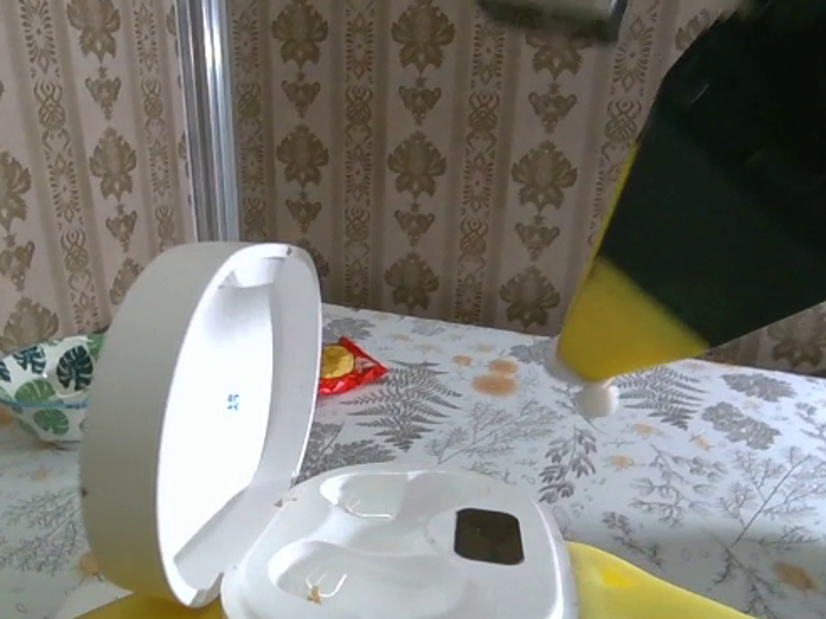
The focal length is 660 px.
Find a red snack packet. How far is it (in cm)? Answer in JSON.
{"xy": [347, 367], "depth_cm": 57.2}
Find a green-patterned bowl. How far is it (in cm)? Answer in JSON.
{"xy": [44, 379], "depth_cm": 50.5}
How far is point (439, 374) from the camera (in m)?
0.607
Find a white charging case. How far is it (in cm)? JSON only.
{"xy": [399, 601], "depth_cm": 6.7}
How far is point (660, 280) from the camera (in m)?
0.157
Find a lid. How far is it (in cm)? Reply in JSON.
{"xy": [194, 308], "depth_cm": 6.1}
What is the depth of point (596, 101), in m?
0.649
